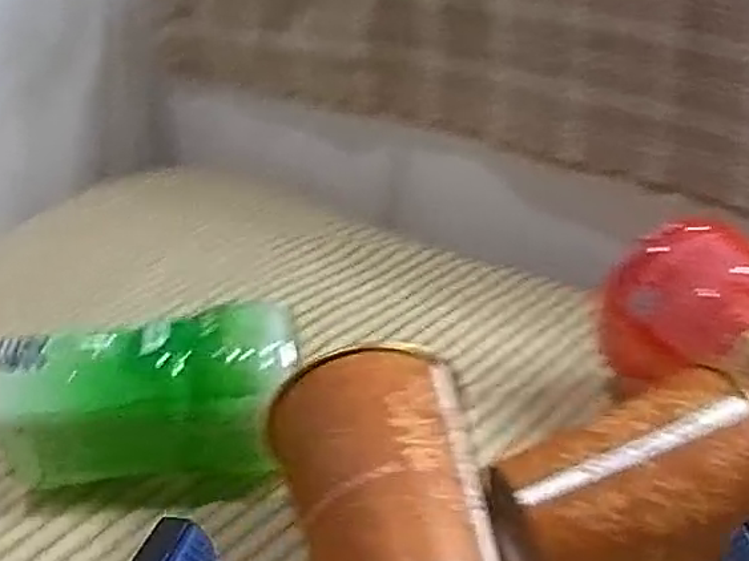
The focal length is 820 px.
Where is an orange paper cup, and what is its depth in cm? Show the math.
Position in the image: (370, 438)
Opposite edges: (300, 522), (475, 479)
Apparent size = √((475 - 300)² + (522 - 479)²) = 180 px
Actual size ≈ 5.5 cm
Depth = focal length · actual size / apparent size = 820 · 5.5 / 180 = 25.1 cm
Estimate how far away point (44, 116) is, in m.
0.54
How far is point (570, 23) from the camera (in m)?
0.41
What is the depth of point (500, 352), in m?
0.39
